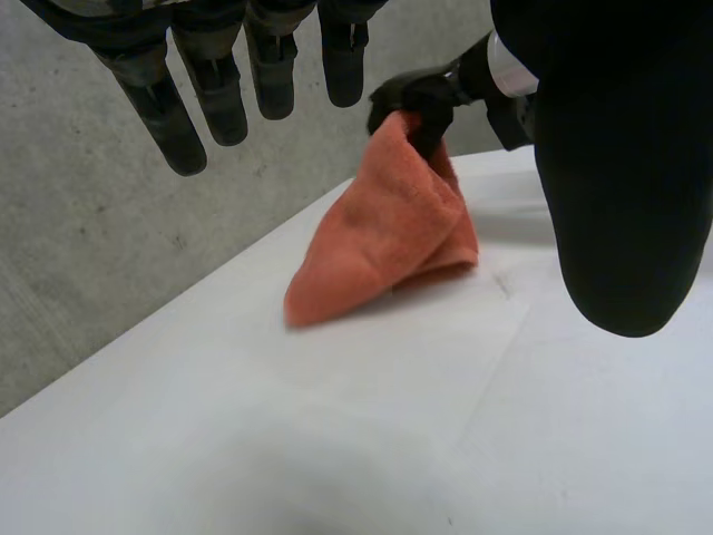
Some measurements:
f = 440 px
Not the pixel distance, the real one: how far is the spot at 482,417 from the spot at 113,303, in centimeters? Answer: The distance is about 55.4 centimeters.
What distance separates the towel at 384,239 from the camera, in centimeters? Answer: Close to 42.7 centimeters.
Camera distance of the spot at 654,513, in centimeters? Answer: The camera is 20.0 centimeters from the spot at 654,513.
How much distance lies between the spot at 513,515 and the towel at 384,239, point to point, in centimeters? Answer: Looks like 26.4 centimeters.
